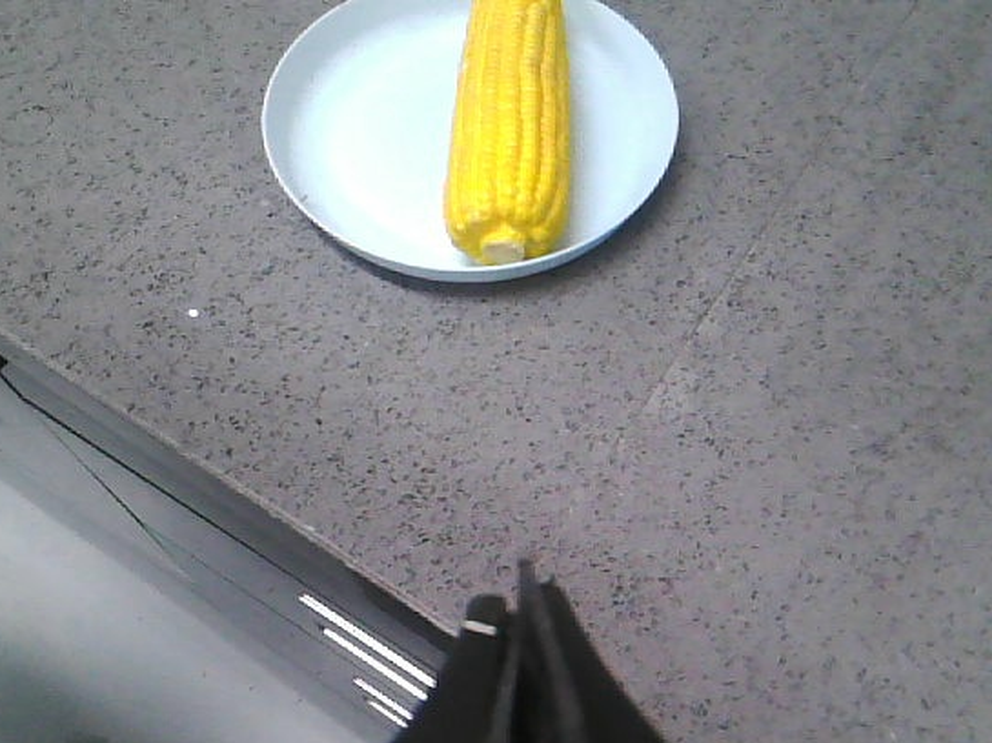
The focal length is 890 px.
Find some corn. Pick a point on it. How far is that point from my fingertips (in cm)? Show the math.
Where the fingertips would meet: pixel (528, 662), depth ≈ 11.7 cm
Corn: pixel (505, 199), depth ≈ 34.6 cm
Ahead = object depth - fingertip depth = 34.6 - 11.7 = 22.9 cm
Right of the fingertips ≈ -0.3 cm
Down from the fingertips ≈ -11.5 cm
Straight-line distance = √(ahead² + right² + down²) = √(22.9² + (-0.3)² + (-11.5)²) = 25.6 cm
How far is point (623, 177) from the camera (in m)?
0.400
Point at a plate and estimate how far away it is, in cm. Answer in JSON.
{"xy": [359, 99], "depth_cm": 42.7}
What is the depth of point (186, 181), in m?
0.406
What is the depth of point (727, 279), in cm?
38.3
